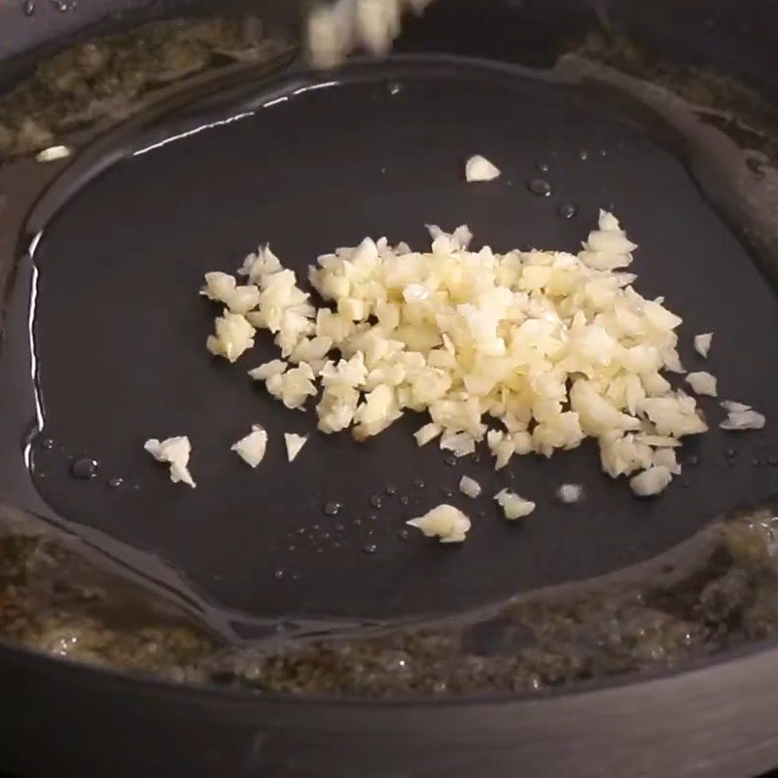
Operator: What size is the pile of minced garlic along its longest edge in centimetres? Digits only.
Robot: 9.3
